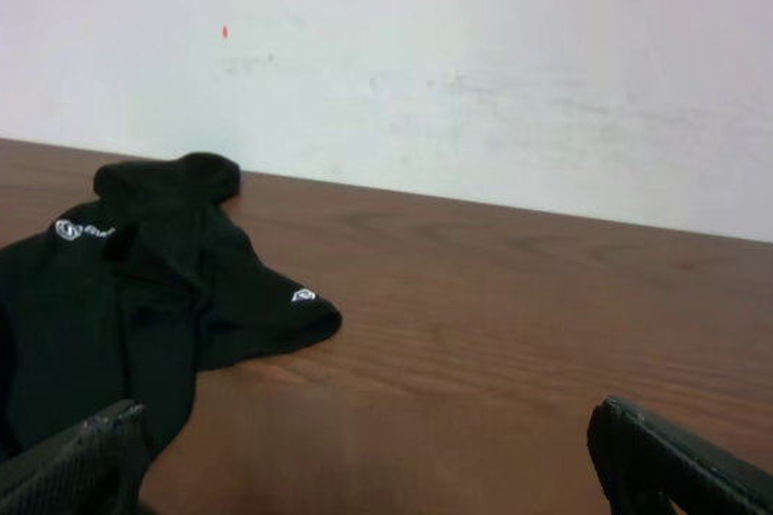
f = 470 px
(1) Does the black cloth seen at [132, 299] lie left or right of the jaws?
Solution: In this image, the black cloth seen at [132, 299] sits on the gripper's left.
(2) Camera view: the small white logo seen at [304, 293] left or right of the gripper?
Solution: Aligning the TCP with the small white logo seen at [304, 293] requires a shift to the left.
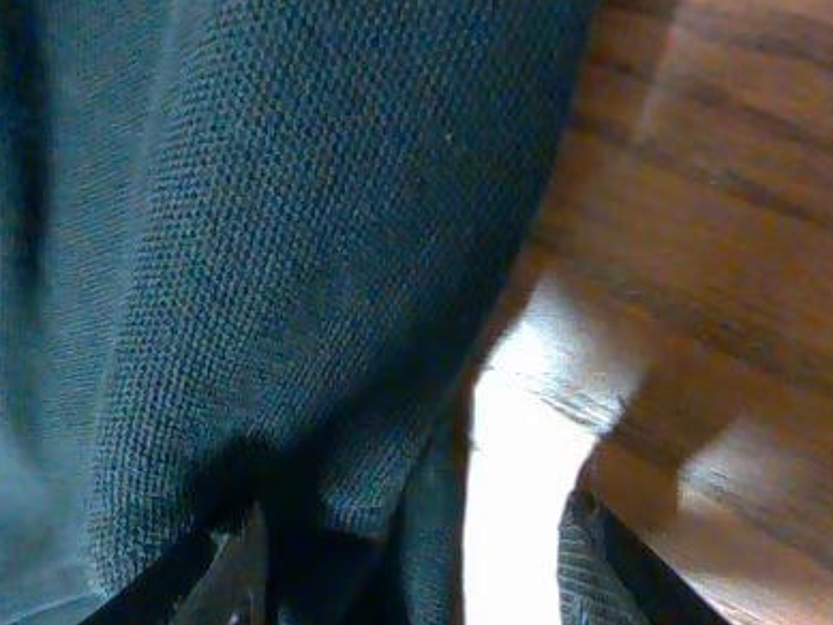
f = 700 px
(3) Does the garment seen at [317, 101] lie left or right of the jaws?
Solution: In this image, the garment seen at [317, 101] sits on the gripper's left.
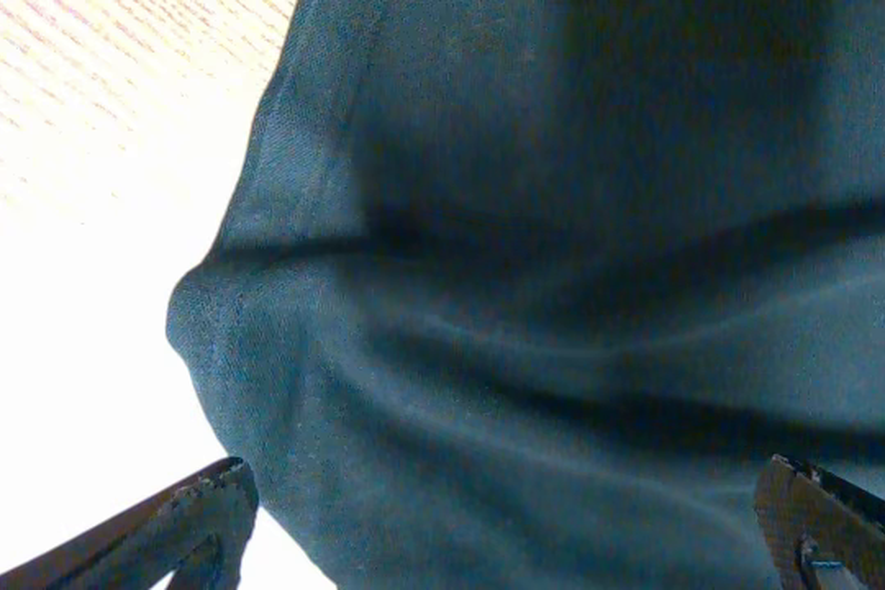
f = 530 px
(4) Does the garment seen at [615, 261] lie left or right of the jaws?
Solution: In this image, the garment seen at [615, 261] sits on the gripper's right.
